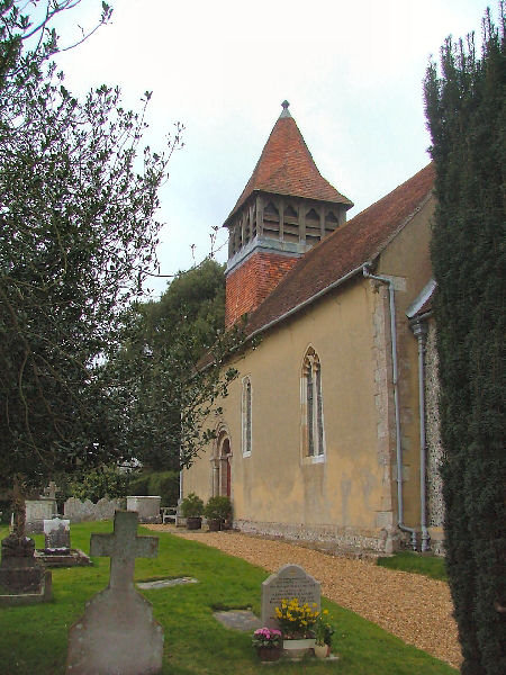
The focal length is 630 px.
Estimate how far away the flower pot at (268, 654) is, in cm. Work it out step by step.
Edge pixels: (257, 655), (281, 654)
Real size ≈ 20.9 cm
Apparent size = √((281 − 257)² + (655 − 654)²) = 24 px
Depth = focal length × real size ÷ apparent size = 630 × 20.9 ÷ 24 = 548.6 cm
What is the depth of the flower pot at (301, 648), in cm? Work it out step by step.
Edge pixels: (283, 648), (315, 646)
Real size ≈ 28.6 cm
Apparent size = √((315 − 283)² + (648 − 646)²) = 32 px
Depth = focal length × real size ÷ apparent size = 630 × 28.6 ÷ 32 = 563.1 cm
